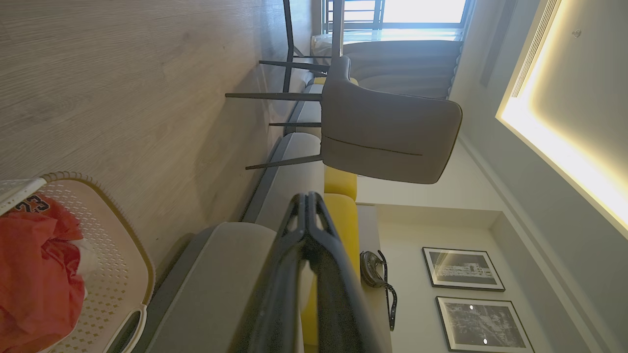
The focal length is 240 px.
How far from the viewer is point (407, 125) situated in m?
0.946

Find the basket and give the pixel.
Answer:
(129,245)

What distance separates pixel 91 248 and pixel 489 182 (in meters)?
3.762

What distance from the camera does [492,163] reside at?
3.250 metres

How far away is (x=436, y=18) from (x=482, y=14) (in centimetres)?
63.3

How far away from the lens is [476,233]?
2870 millimetres

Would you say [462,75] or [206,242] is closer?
[206,242]

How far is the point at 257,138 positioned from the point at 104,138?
93.4 centimetres

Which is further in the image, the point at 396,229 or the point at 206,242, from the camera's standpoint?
the point at 396,229

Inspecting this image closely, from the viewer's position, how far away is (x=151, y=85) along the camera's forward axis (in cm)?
62.9

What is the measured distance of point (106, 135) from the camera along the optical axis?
0.509 meters

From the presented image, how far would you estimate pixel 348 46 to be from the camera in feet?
11.349

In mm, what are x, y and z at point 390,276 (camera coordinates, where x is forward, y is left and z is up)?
(2452, -799, -1117)

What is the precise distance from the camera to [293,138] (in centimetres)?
184.3

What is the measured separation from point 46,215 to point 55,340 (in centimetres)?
19.6

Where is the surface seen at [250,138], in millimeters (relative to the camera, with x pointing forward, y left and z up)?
(1330, 345, 167)

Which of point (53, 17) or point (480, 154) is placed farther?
point (480, 154)

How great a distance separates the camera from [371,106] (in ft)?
3.183
